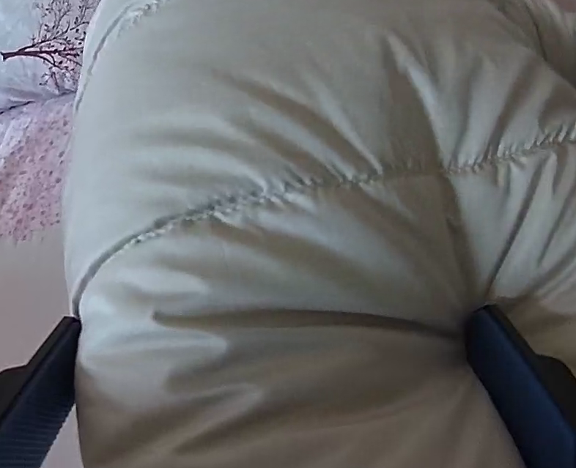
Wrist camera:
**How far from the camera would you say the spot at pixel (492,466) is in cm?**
Around 8.1 centimeters.

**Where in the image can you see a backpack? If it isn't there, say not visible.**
not visible

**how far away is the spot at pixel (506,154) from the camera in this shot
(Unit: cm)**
Approximately 10.2 centimeters.

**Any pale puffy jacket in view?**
Yes.

